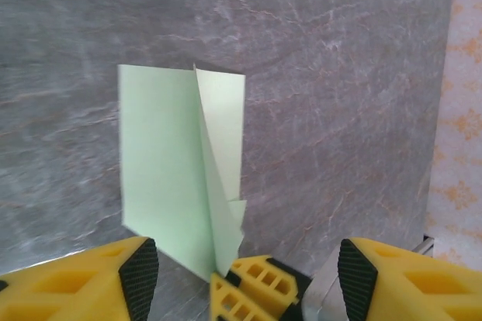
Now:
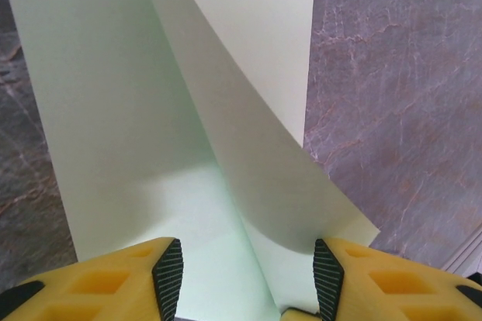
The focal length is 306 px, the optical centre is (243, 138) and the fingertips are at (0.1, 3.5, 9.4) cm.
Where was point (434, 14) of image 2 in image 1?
[325, 87]
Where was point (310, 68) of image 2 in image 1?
[245, 117]
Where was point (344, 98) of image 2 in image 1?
[268, 134]
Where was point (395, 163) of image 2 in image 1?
[314, 179]
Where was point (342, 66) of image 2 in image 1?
[265, 116]
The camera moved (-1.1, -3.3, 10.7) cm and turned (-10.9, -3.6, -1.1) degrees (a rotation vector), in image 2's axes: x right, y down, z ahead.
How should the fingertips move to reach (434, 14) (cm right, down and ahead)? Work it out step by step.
Match in image 1: (325, 87)
Lens distortion: small
With the camera's turn undone = (325, 87) rotated by (10.9, 3.6, 1.1) degrees = (353, 25)
Disparity in x = 353 − 434 = -81 px
Pixels from centre = 353 − 243 = 110 px
Depth = (focal length × move right − pixels from centre × move ahead) / disparity = (306 × (-1.1) − 110 × 10.7) / (-81) = (-336.6 − 1177) / (-81) = -1513.6 / (-81) = 18.7 cm
Right of the camera = (x − centre x) × depth / focal length = (434 − 243) × 18.7 / 306 = 11.7 cm
Down from the camera = (y − centre y) × depth / focal length = (14 − 138) × 18.7 / 306 = -7.6 cm
Offset = (right, down, depth) − fingertips = (11.7, -7.6, 18.7) − (0.1, 3.5, 9.4) = (11.6, -11.1, 9.3) cm
Between the fingers? no
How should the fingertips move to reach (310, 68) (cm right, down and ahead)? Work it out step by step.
Match in image 1: (245, 117)
Lens distortion: small
With the camera's turn undone = (245, 117) rotated by (10.9, 3.6, 1.1) degrees = (266, 57)
Disparity in x = 266 − 310 = -44 px
Pixels from centre = 266 − 243 = 23 px
Depth = (focal length × move right − pixels from centre × move ahead) / disparity = (306 × (-1.1) − 23 × 10.7) / (-44) = (-336.6 − 246.1) / (-44) = -582.7 / (-44) = 13.2 cm
Right of the camera = (x − centre x) × depth / focal length = (310 − 243) × 13.2 / 306 = 2.9 cm
Down from the camera = (y − centre y) × depth / focal length = (68 − 138) × 13.2 / 306 = -3.0 cm
Offset = (right, down, depth) − fingertips = (2.9, -3.0, 13.2) − (0.1, 3.5, 9.4) = (2.8, -6.5, 3.8) cm
Between the fingers? no
